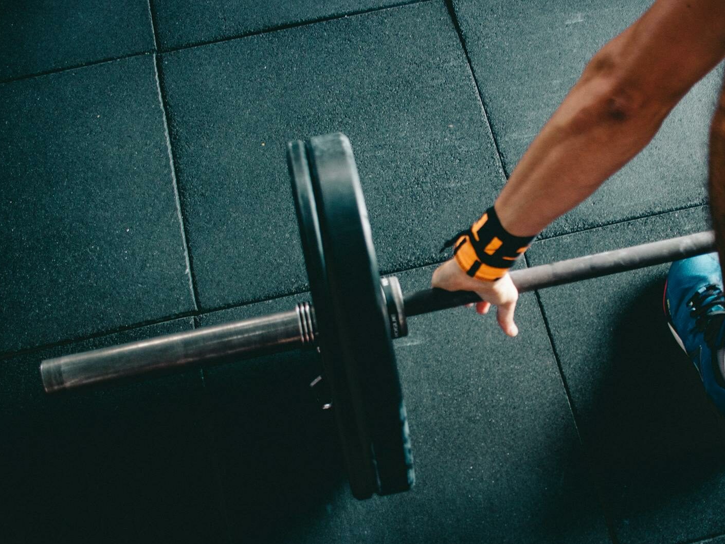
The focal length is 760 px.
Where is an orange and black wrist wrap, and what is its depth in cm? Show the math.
Position in the image: (487, 248)
Edges: (442, 250), (534, 237)
Size in the image = √((534 − 442)² + (250 − 237)²) = 93 px
Physical size ≈ 10.9 cm
Distance = focal length × physical size / size in the image = 760 × 10.9 / 93 = 89.1 cm
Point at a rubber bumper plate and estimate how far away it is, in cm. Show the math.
Position in the image: (351, 316)
Edges: (316, 136), (386, 493)
Size in the image = √((386 − 316)² + (493 − 136)²) = 364 px
Physical size ≈ 38.1 cm
Distance = focal length × physical size / size in the image = 760 × 38.1 / 364 = 79.5 cm
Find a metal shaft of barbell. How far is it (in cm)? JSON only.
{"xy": [609, 262], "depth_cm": 99.5}
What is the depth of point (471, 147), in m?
1.437
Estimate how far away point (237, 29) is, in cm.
152.4
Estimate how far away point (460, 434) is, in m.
1.260
